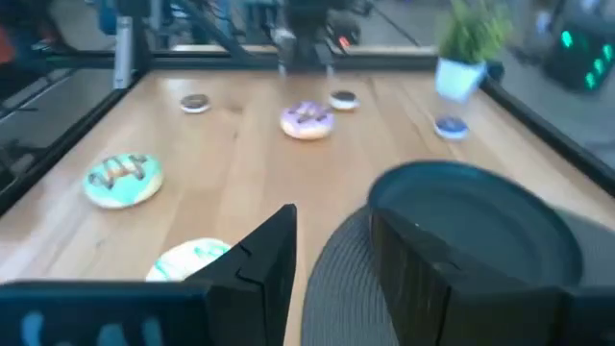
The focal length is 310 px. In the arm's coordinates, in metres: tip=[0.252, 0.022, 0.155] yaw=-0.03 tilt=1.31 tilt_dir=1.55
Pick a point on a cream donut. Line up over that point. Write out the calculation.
Cream donut: at (192, 259)
Spot straight below the gripper: below the picture
Error right in the picture ≈ -0.107 m
Error up in the picture ≈ 0.090 m
Picture right, in the arm's axes = (cos(yaw), sin(yaw)) = (cos(-0.03), sin(-0.03)) = (1.000, -0.030)
Picture up, in the arm's axes = (-sin(yaw), cos(yaw)) = (0.030, 1.000)
Move = error right × picture right + error up × picture up = -0.107 × (1.000, -0.030) + 0.090 × (0.030, 1.000) = (-0.104, 0.093) m
New position = tip + move = (0.252, 0.022) + (-0.104, 0.093) = (0.148, 0.115) m
Distance to move = √((-0.104)² + 0.093²) = 0.140 m
Already lined up (within 0.02 m)? 0.140 ≥ 0.02, so no
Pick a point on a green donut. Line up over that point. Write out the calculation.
Green donut: at (123, 180)
Spot straight below the gripper: below the picture
Error right in the picture ≈ -0.214 m
Error up in the picture ≈ 0.194 m
Picture right, in the arm's axes = (cos(yaw), sin(yaw)) = (cos(-0.03), sin(-0.03)) = (1.000, -0.030)
Picture up, in the arm's axes = (-sin(yaw), cos(yaw)) = (0.030, 1.000)
Move = error right × picture right + error up × picture up = -0.214 × (1.000, -0.030) + 0.194 × (0.030, 1.000) = (-0.208, 0.200) m
New position = tip + move = (0.252, 0.022) + (-0.208, 0.200) = (0.044, 0.222) m
Distance to move = √((-0.208)² + 0.200²) = 0.289 m
Already lined up (within 0.02 m)? 0.289 ≥ 0.02, so no
